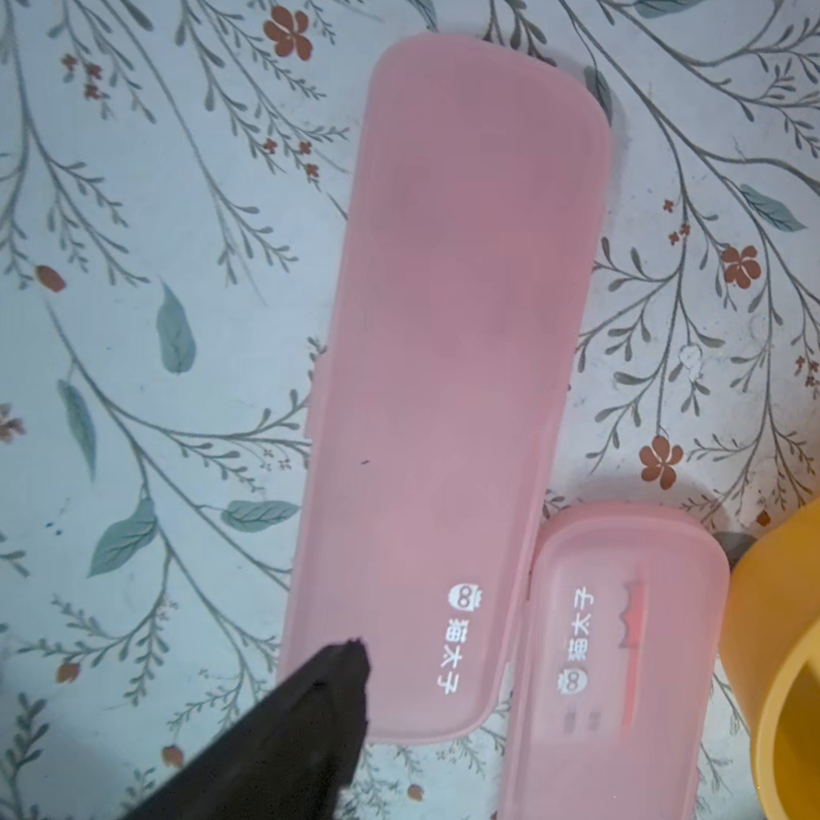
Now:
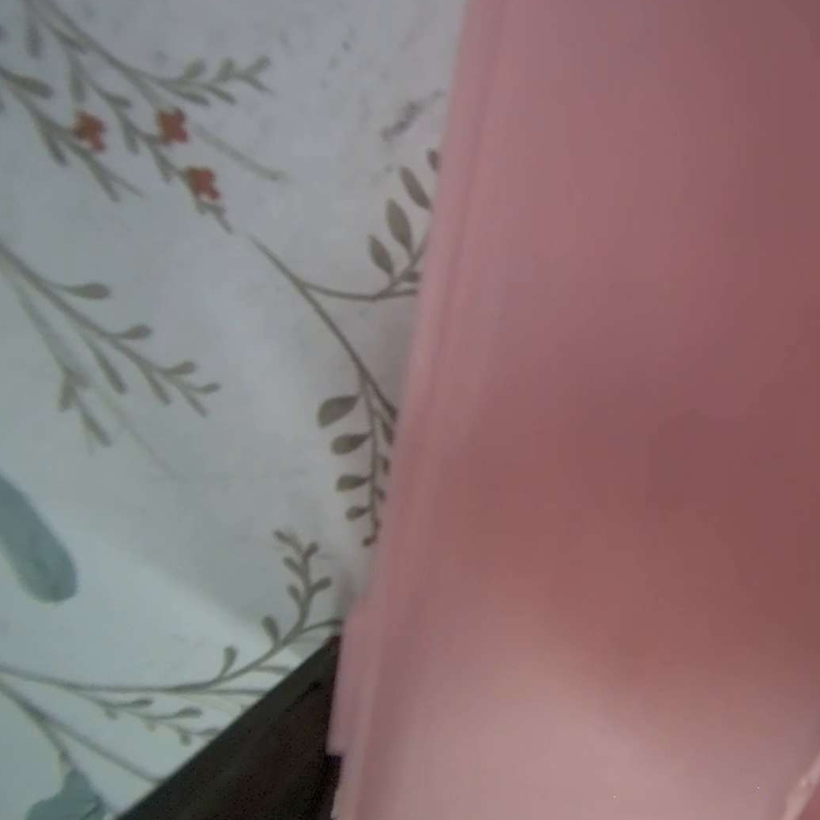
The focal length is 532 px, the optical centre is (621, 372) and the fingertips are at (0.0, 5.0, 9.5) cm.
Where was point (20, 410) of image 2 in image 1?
[197, 263]
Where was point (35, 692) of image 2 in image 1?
[144, 434]
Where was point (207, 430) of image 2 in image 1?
[286, 280]
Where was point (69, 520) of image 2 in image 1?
[201, 324]
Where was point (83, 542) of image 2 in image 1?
[204, 337]
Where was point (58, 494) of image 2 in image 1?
[201, 308]
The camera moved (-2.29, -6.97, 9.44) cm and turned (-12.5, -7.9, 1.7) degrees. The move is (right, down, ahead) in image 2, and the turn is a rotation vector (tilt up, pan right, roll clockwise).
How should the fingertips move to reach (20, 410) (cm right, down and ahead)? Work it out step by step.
Same point in image 1: (197, 263)
Lens distortion: small
With the camera's turn undone = (197, 263) rotated by (12.5, 7.9, -1.7) degrees = (279, 163)
Shift in x = 279 − 20 = 259 px
Pixels from centre = 279 − 621 = -342 px
Depth = (focal length × move right − pixels from centre × move ahead) / shift = (532 × (-2.29) − (-342) × 9.44) / 259 = (-1218.28 − (-3228.48)) / 259 = 2010.2 / 259 = 7.8 cm
Right of the camera = (x − centre x) × depth / focal length = (20 − 621) × 7.8 / 532 = -8.8 cm
Down from the camera = (y − centre y) × depth / focal length = (410 − 372) × 7.8 / 532 = 0.6 cm
From the fingertips = (right, down, depth) − fingertips = (-8.8, 0.6, 7.8) − (0.0, 5.0, 9.5) = (-8.8, -4.4, -1.7) cm
If I closed now, would that point be between the fingertips? no
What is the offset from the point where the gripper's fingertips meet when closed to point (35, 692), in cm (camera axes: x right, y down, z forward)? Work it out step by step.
Same point in image 1: (144, 434)
Lens distortion: small
With the camera's turn undone = (144, 434) rotated by (12.5, 7.9, -1.7) degrees = (264, 329)
Shift in y = 329 − 692 = -363 px
Pixels from centre = 329 − 372 = -43 px
Depth = (focal length × move down − pixels from centre × move ahead) / shift = (532 × (-6.97) − (-43) × 9.44) / (-363) = (-3708.04 − (-405.92)) / (-363) = -3302.12 / (-363) = 9.1 cm
Right of the camera ≈ -10.1 cm
Down from the camera ≈ 5.2 cm
From the fingertips = (right, down, depth) − fingertips = (-10.1, 5.2, 9.1) − (0.0, 5.0, 9.5) = (-10.1, 0.2, -0.4) cm
If I closed now, would that point be between the fingertips? no
